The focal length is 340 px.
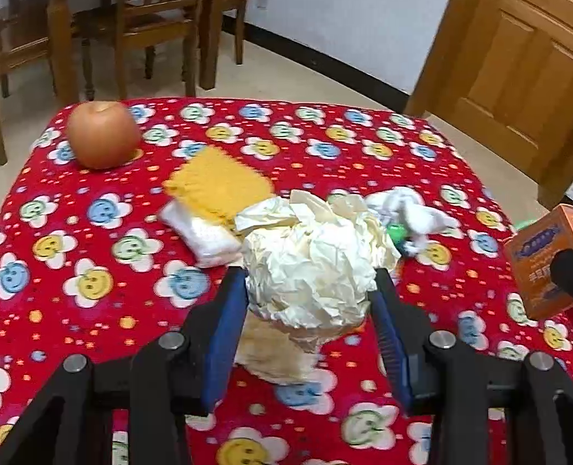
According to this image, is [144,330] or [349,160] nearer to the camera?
[144,330]

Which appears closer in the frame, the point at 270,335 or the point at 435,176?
the point at 270,335

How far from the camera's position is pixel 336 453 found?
176 mm

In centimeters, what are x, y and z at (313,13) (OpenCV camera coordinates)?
(13.9, -126.0, 167.4)

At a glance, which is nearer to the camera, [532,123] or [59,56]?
[59,56]

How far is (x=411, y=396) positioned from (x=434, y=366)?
11mm

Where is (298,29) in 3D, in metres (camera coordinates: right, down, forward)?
(0.056, -1.219, 1.790)

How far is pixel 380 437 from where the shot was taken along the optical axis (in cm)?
18.4

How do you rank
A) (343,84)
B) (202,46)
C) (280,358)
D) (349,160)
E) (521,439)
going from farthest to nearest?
(343,84) → (202,46) → (349,160) → (280,358) → (521,439)

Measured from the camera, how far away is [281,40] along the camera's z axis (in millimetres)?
1891

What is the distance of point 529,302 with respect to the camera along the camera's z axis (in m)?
0.145

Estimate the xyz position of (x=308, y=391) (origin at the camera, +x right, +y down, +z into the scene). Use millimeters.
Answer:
(13, 104, 205)

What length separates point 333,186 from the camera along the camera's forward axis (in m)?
0.339

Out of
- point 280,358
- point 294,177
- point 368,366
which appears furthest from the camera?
point 294,177

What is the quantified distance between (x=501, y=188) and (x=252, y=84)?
4.541 feet

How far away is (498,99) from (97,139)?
6.228 feet

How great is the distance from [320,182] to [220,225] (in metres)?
0.130

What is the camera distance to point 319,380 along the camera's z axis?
21.0 centimetres

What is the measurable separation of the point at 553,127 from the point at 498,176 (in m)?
0.449

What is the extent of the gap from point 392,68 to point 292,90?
1.810ft

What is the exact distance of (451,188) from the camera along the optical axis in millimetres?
376

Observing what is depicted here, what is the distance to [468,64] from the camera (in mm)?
1489

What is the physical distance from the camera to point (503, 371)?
6.6 cm
